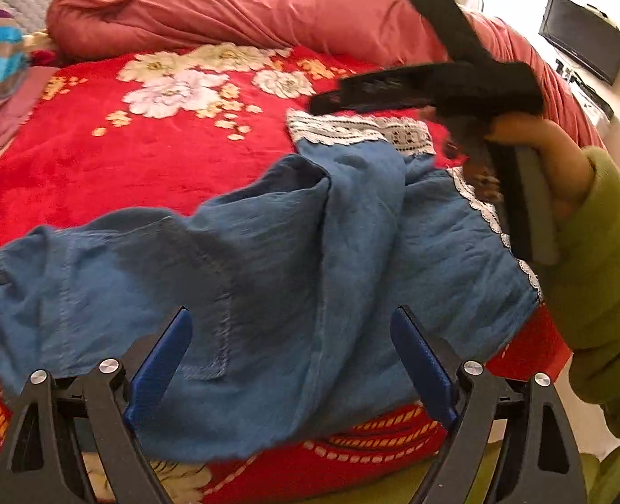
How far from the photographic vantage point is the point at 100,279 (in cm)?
13.1

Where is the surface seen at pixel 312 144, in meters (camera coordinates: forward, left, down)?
(0.285, -0.004, -0.116)

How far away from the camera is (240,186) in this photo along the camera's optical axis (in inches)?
9.23

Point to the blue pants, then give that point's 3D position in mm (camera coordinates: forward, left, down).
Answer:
(245, 275), at (155, 37, 14)

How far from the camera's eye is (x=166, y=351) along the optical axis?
8.4cm

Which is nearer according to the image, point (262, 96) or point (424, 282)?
point (424, 282)

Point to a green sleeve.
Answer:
[605, 275]

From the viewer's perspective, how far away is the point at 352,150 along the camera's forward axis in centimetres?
28.1

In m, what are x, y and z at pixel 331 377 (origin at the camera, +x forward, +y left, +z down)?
(0.134, -0.012, 0.066)

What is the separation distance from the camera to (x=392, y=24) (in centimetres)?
51.5

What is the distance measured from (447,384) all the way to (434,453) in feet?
0.458

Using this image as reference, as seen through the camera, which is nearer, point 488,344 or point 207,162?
point 488,344

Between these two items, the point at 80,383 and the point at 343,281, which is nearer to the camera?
the point at 80,383

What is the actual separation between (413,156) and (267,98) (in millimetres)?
221

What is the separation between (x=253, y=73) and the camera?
1.319 ft

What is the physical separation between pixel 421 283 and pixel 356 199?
0.084 metres

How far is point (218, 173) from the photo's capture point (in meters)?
0.239

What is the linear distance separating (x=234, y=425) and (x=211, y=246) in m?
0.098

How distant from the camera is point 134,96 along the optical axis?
1.007 ft
